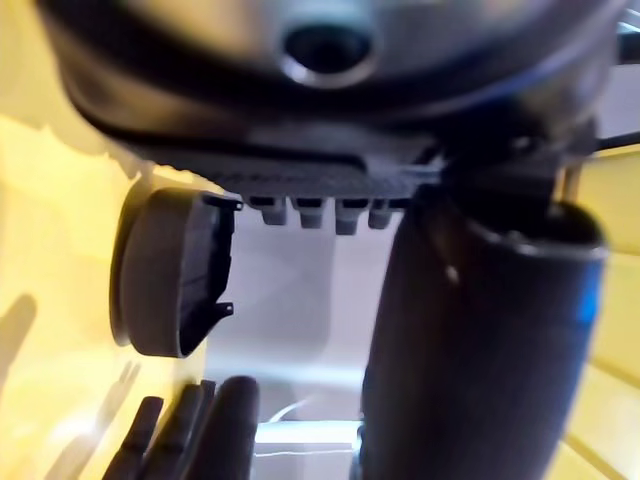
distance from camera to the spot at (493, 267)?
4.6 centimeters
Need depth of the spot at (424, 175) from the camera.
6.1 centimeters
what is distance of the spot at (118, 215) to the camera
18.9 centimeters
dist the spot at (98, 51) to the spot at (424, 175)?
6.1 centimeters
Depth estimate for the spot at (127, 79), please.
5.2 centimeters
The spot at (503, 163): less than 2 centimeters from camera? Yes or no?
no
